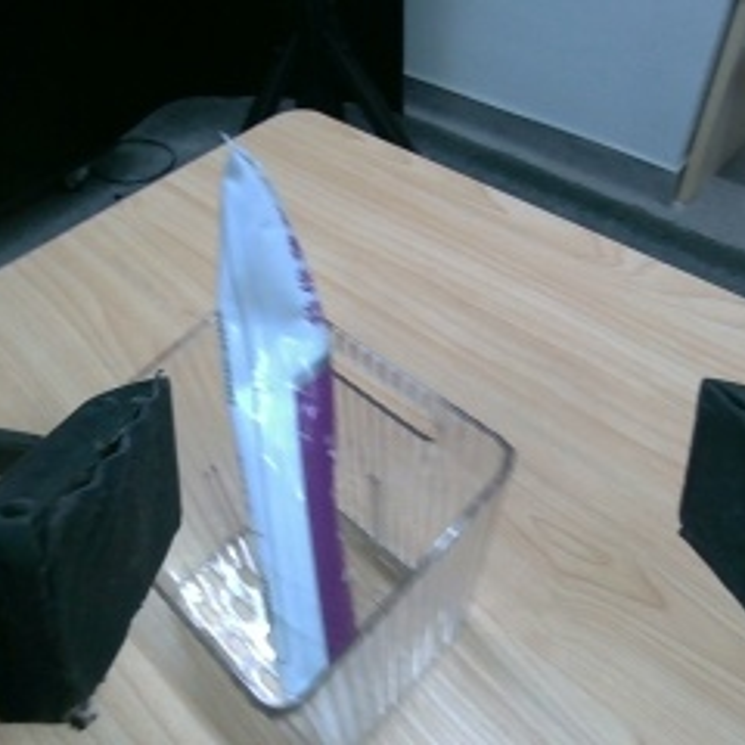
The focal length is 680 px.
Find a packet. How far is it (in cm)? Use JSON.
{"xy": [271, 318], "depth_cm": 20.5}
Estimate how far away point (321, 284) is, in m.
0.406
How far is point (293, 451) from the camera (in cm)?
20.8
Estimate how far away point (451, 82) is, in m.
1.608
